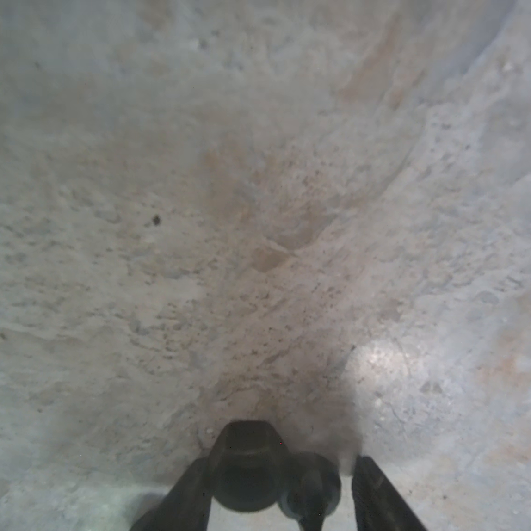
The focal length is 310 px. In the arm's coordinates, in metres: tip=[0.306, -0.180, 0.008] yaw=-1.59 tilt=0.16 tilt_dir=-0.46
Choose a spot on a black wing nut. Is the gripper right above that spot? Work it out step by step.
Black wing nut: at (313, 484)
Spot straight below the gripper: (281, 473)
Offset right in the image ≈ 0.009 m
Offset up in the image ≈ 0.002 m
Image right, in the arm's axes = (cos(yaw), sin(yaw)) = (cos(-1.59), sin(-1.59)) = (-0.019, -1.000)
Image up, in the arm's axes = (-sin(yaw), cos(yaw)) = (1.000, -0.019)
Move = offset right × image right + offset up × image up = 0.009 × (-0.019, -1.000) + 0.002 × (1.000, -0.019) = (0.002, -0.009) m
Target = tip + move = (0.306, -0.180) + (0.002, -0.009) = (0.308, -0.189) m
Distance to move = √(0.002² + (-0.009)²) = 0.009 m
Lined up (within 0.02 m)? 0.009 < 0.02, so yes
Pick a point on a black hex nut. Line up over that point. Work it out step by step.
Black hex nut: at (246, 470)
Spot straight below the gripper: (281, 473)
Offset right in the image ≈ -0.009 m
Offset up in the image ≈ 0.010 m
Image right, in the arm's axes = (cos(yaw), sin(yaw)) = (cos(-1.59), sin(-1.59)) = (-0.019, -1.000)
Image up, in the arm's axes = (-sin(yaw), cos(yaw)) = (1.000, -0.019)
Move = offset right × image right + offset up × image up = -0.009 × (-0.019, -1.000) + 0.010 × (1.000, -0.019) = (0.010, 0.009) m
Target = tip + move = (0.306, -0.180) + (0.010, 0.009) = (0.316, -0.171) m
Distance to move = √(0.010² + 0.009²) = 0.013 m
Lined up before moving (within 0.02 m)? 0.013 < 0.02, so yes
